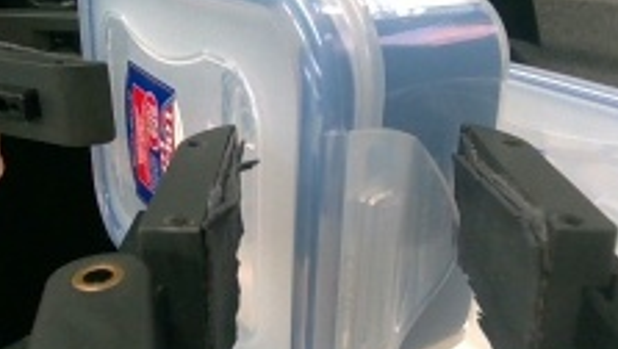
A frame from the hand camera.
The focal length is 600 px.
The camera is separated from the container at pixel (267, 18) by 3.7 in.
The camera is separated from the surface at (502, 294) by 3.3 in.
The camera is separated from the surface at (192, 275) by 2.8 in.
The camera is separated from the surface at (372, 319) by 4.0 in.
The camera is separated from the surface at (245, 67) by 4.2 in.
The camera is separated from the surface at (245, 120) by 4.4 in.
